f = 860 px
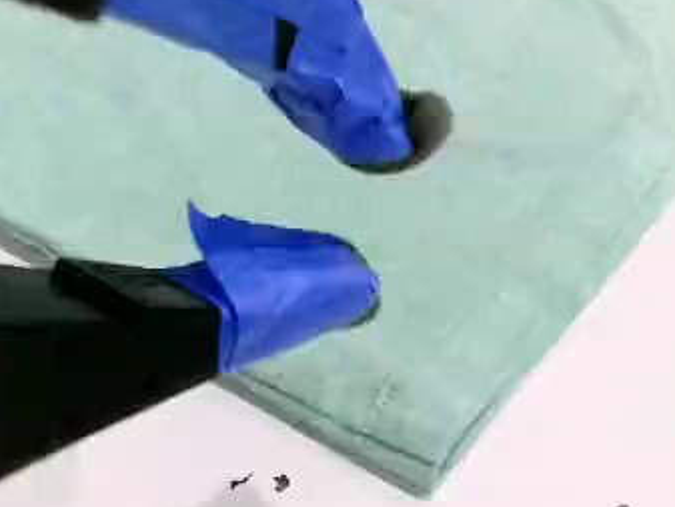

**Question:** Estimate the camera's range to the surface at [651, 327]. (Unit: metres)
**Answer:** 0.187 m

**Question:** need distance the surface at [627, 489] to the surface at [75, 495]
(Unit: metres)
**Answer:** 0.098 m

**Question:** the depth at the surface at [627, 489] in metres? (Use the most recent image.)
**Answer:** 0.157 m

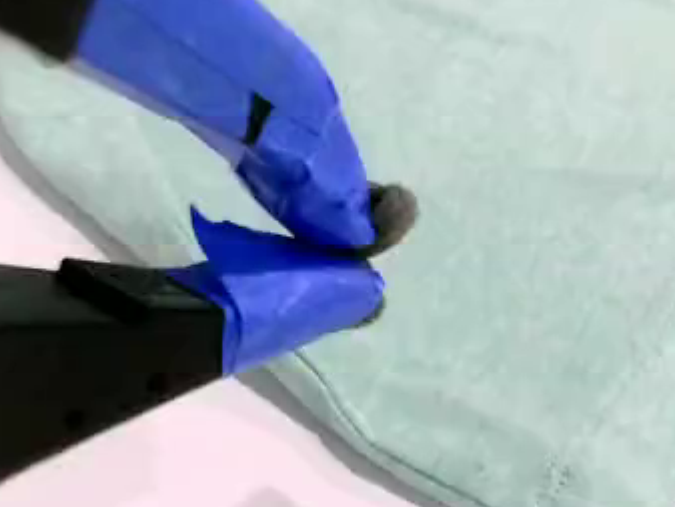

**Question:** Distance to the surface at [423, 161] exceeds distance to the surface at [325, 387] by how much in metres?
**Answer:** 0.048 m

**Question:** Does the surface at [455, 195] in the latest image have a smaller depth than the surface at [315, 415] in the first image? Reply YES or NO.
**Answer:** NO

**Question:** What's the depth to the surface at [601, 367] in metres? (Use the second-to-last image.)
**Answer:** 0.177 m

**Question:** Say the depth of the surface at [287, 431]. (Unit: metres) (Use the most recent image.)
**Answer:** 0.156 m

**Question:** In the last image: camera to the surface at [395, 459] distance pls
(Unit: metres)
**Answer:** 0.152 m

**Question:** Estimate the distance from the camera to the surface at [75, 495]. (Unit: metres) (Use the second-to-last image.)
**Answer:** 0.148 m

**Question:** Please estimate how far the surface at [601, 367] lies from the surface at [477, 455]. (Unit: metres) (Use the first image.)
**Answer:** 0.038 m

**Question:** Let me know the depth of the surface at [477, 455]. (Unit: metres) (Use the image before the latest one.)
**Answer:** 0.159 m

